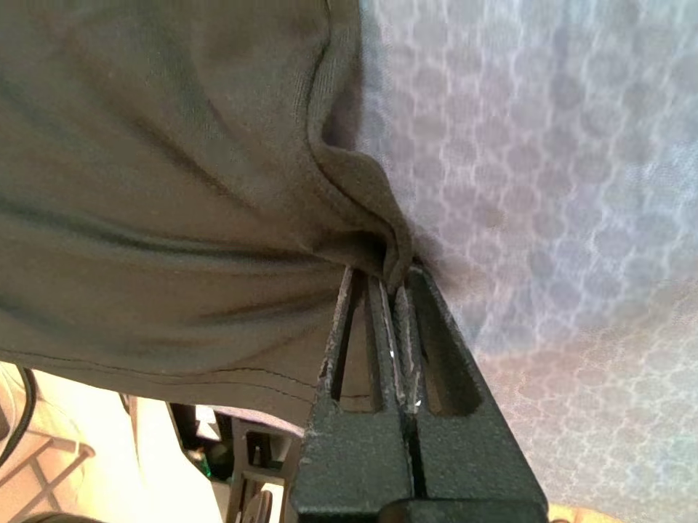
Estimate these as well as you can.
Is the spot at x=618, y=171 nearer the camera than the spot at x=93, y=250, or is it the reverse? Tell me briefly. Closer: the spot at x=618, y=171
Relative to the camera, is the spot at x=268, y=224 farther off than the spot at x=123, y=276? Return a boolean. false
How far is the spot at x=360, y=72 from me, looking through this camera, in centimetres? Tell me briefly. 9.9 centimeters from the camera.
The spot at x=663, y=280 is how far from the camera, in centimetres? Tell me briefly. 9.9 centimeters.
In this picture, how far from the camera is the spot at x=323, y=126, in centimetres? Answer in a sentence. The depth is 10.6 centimeters.
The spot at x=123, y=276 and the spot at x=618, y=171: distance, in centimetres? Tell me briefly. Looks like 14.2 centimeters.
